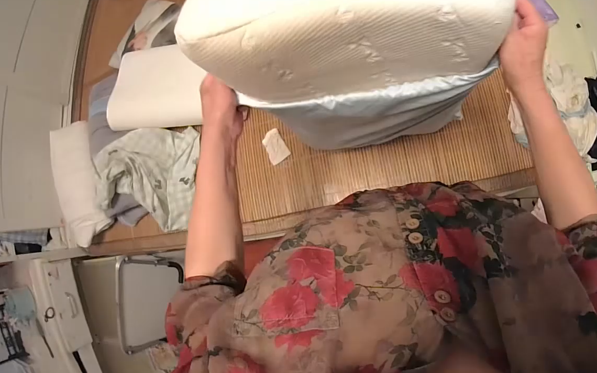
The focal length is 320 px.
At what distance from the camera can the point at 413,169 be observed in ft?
2.844

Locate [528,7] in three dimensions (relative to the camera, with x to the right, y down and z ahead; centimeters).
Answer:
(24.1, -20.3, 24.7)

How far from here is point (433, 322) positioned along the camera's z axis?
0.186 m

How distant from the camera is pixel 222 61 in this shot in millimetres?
298

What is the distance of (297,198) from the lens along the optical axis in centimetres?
94.7

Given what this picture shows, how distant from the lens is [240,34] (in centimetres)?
26.6

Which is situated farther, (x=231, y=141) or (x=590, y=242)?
(x=231, y=141)

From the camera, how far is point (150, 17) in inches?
39.65

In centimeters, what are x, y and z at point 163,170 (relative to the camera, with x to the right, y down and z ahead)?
(-44.1, -4.6, 97.5)

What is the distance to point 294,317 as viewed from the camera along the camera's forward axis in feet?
0.767

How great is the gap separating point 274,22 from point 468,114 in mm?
773

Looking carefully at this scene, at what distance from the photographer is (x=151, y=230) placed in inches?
42.38

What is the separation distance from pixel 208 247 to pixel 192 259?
0.030 meters

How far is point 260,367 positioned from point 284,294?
6.5 centimetres

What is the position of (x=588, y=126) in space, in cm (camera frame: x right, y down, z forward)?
(83.2, -17.7, 64.6)

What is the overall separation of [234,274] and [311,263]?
0.509 feet

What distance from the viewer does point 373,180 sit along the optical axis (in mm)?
893

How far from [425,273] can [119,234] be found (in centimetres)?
118.8

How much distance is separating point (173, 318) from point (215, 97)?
287 millimetres
